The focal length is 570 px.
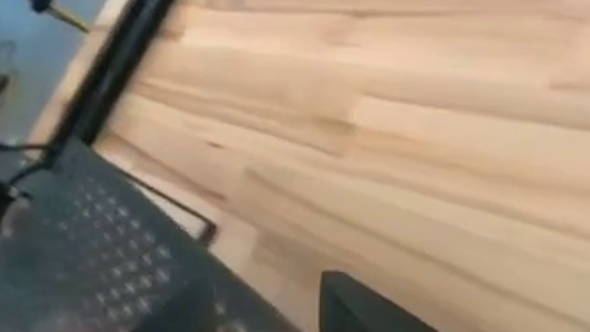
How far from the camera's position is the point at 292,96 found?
46.8 centimetres

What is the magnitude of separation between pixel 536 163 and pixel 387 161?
8.9cm

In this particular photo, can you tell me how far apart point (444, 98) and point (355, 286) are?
0.31m

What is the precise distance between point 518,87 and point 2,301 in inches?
13.00

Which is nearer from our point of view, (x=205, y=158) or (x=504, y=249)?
(x=504, y=249)

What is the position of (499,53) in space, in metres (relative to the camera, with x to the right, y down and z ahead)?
(0.122, -0.068, 0.374)

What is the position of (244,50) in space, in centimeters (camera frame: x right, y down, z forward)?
(-4.9, -10.7, 54.0)

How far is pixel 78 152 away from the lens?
1.167 feet

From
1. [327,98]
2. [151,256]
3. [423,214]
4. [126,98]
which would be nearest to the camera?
[151,256]

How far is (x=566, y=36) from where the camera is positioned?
1.159ft

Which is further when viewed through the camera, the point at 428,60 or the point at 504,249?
the point at 428,60

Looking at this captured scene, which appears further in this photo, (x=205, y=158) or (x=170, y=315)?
(x=205, y=158)

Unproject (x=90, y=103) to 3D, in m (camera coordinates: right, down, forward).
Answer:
(-0.241, -0.074, 0.657)

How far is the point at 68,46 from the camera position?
2.94 metres

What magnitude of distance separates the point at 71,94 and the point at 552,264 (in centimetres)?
62.3

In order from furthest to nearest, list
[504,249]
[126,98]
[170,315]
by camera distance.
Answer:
[126,98] → [504,249] → [170,315]

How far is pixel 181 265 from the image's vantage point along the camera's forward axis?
24.7 cm

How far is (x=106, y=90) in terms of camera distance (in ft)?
2.10

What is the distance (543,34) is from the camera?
14.26 inches

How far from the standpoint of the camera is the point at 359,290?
0.09 meters

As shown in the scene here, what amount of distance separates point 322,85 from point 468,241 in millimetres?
181

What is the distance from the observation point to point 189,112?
548 millimetres

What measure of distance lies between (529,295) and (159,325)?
0.843ft
